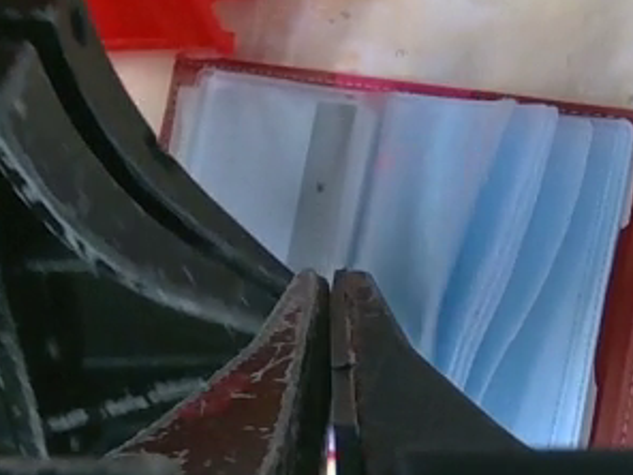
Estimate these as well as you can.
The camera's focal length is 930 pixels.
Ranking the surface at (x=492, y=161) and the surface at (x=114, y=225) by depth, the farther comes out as the surface at (x=492, y=161).
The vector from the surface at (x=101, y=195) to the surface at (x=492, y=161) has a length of 10.2cm.
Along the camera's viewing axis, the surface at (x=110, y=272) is 16.5cm out.
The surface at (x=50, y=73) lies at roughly 16.6cm from the camera.
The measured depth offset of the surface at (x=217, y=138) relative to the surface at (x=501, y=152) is 6.1cm.
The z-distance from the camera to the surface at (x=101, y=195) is 16.6cm.
